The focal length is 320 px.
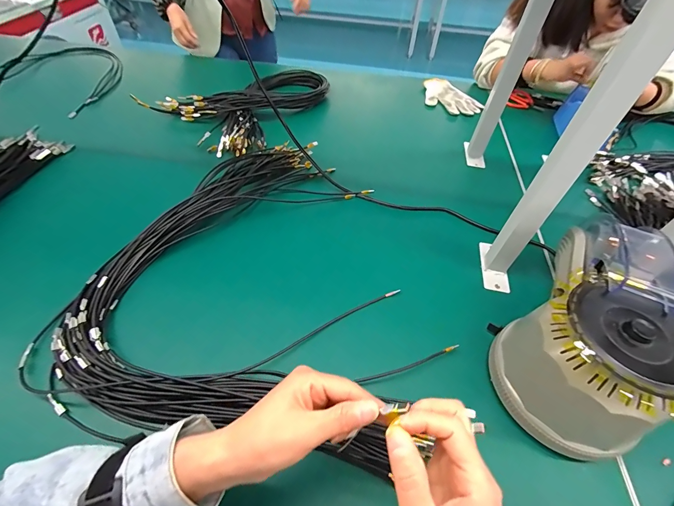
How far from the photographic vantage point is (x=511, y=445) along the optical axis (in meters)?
0.383

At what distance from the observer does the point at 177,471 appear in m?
0.227

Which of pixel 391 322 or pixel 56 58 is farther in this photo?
pixel 56 58

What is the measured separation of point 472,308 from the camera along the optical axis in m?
0.472

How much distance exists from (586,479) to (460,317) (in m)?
0.212

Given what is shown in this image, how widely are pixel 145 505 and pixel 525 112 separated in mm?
1142

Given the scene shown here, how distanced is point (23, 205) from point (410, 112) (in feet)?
3.034

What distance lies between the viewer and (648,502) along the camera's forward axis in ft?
1.105

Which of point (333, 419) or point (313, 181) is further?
point (313, 181)

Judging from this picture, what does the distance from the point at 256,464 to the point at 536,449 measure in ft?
1.097

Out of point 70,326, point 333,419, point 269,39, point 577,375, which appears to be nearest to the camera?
point 333,419

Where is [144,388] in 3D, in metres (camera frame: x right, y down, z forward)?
(-0.218, 0.153, 0.361)

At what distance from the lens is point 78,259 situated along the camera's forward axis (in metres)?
0.787

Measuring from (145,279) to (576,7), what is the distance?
1.215 m

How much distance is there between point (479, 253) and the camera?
53.9cm

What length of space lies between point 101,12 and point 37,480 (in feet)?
8.123

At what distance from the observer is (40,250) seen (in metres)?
0.696

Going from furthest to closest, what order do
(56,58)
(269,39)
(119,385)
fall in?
(269,39) → (56,58) → (119,385)

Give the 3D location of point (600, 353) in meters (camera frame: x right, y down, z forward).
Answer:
(0.232, 0.088, 0.279)

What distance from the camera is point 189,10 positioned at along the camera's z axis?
47.33 inches

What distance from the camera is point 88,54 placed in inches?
45.14

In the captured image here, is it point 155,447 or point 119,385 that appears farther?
point 119,385

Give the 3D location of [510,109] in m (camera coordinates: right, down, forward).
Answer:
(0.507, -0.420, 0.925)
